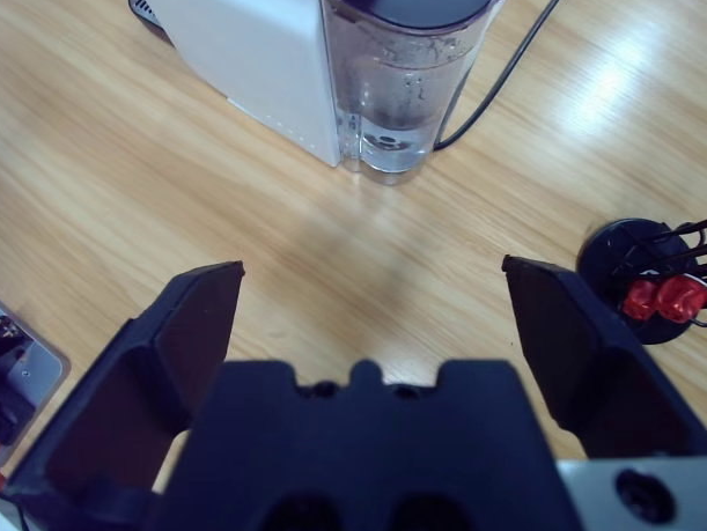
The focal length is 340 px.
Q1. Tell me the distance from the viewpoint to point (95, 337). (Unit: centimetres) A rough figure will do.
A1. 30

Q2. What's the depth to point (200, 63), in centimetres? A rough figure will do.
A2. 31

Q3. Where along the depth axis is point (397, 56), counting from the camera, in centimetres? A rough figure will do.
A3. 17

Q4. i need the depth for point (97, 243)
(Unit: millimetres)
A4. 315

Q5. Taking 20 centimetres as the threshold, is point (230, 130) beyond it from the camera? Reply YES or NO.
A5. YES

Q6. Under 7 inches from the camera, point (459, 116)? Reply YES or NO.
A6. NO

